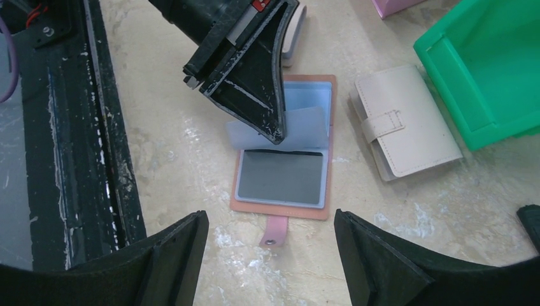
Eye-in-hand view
Q: Taking the beige snap wallet at 407,121 as the fixed target, in which direction, right or left, must the dark grey credit card at 283,175 travel within the frame?
A: right
B: left
A: A
Q: The beige snap wallet at 407,121 stays where it is. Does the card holder at 280,209 need to be moved left or right to reach it?
A: right
B: left
A: A
Q: Would you say the beige snap wallet at 407,121 is narrower than 3.6 cm?
A: No
B: Yes
A: A
Q: To get the card holder at 280,209 to the beige snap wallet at 407,121, which way does it have to go in the frame: down or up?
A: up
B: down
A: A
Q: If the robot picked up the beige snap wallet at 407,121, which way would it have to carry it in the image to reach the dark grey credit card at 283,175, down or up?
A: up
B: down
A: B
